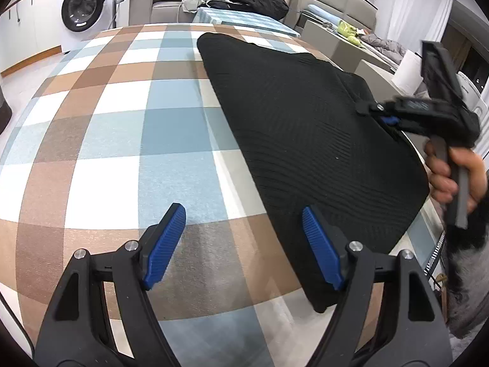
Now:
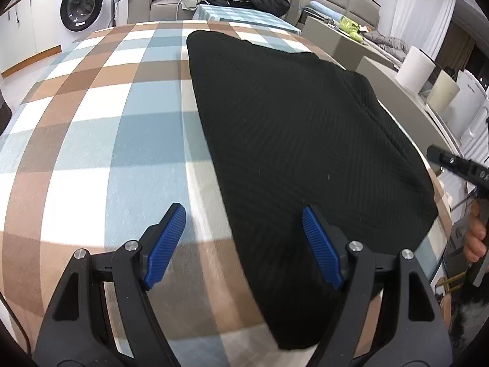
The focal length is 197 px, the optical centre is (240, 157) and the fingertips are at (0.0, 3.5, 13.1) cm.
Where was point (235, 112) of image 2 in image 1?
[254, 109]
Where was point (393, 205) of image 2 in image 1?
[392, 192]
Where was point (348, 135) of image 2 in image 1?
[350, 131]
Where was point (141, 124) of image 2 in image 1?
[165, 117]
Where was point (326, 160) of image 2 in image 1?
[333, 151]
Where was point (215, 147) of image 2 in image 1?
[242, 137]
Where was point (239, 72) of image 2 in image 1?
[252, 73]
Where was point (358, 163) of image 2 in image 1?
[360, 155]
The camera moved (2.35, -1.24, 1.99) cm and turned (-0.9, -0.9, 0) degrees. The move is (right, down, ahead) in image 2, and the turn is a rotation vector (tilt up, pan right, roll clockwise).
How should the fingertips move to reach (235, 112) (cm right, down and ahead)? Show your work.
Match in image 1: (254, 109)
Lens distortion: small
Corrected for the turn = (254, 109) rotated by (0.9, 0.9, 0) degrees = (257, 106)
Shift in x = 257 - 235 = 22 px
Pixels from centre = 257 - 240 = 17 px
Depth = (focal length · move right - pixels from centre · move ahead) / shift = (197 · 2.35 - 17 · 1.99) / 22 = (462.95 - 33.83) / 22 = 429.12 / 22 = 19.5 cm
Right of the camera = (x - centre x) · depth / focal length = (235 - 240) · 19.5 / 197 = -0.5 cm
Down from the camera = (y - centre y) · depth / focal length = (112 - 157) · 19.5 / 197 = -4.5 cm
Offset = (right, down, depth) - fingertips = (-0.5, -4.5, 19.5) - (0.0, 3.5, 13.1) = (-0.5, -8.0, 6.4) cm
If I closed now, would that point be between the fingertips? no
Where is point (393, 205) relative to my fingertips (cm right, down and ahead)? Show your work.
Match in image 1: (392, 192)
Lens distortion: too large to triangulate
Depth ≈ 15.9 cm
Right of the camera ≈ 16.5 cm
Down from the camera ≈ 5.2 cm
Offset = (right, down, depth) - fingertips = (16.5, 5.2, 15.9) - (0.0, 3.5, 13.1) = (16.5, 1.7, 2.8) cm
If I closed now, would that point be between the fingertips? no
